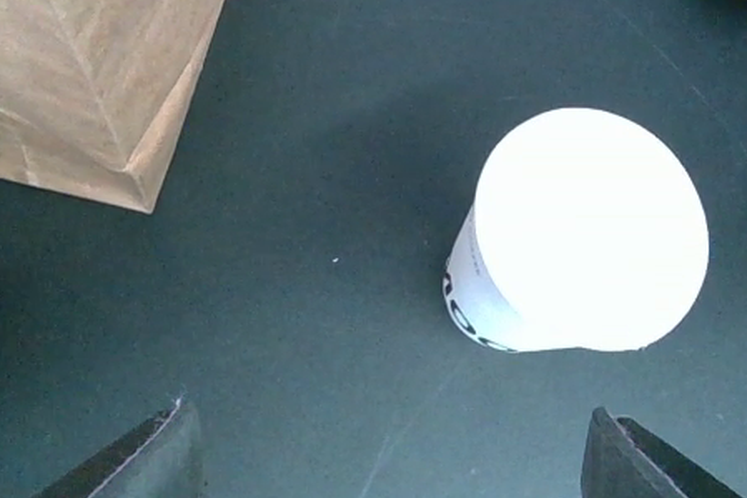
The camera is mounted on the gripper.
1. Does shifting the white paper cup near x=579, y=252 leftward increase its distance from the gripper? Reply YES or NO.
NO
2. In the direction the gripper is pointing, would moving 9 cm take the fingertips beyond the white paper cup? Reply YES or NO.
NO
